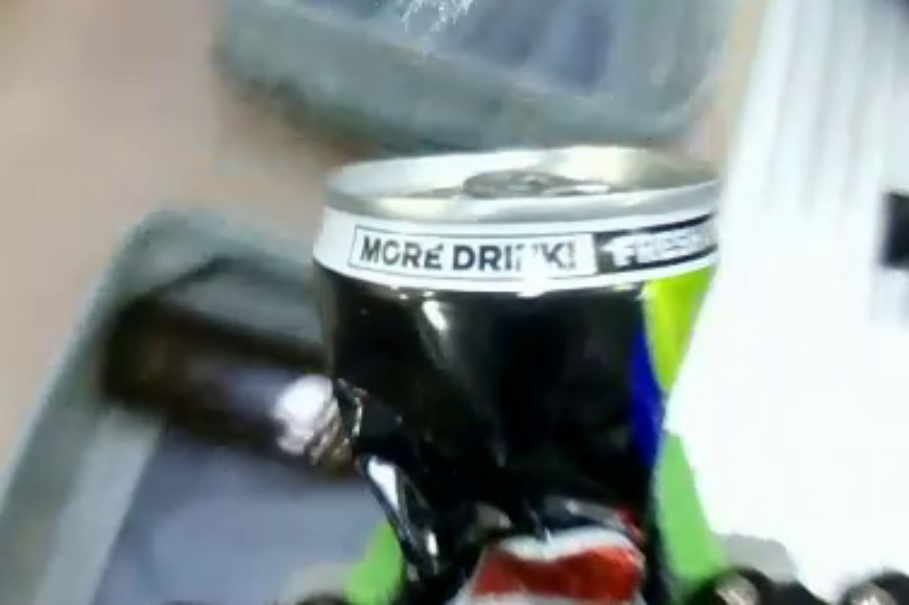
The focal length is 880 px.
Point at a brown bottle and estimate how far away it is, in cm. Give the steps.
Position in the image: (232, 384)
Edge pixels: (215, 439), (249, 331)
Span in the image = sqrt((249 - 215)**2 + (439 - 331)**2) = 113 px
Physical span ~ 4.8 cm
Depth = focal length * physical span / span in the image = 880 * 4.8 / 113 = 37.4 cm
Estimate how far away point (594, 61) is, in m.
0.423
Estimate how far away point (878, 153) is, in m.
0.559
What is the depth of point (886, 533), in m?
0.505
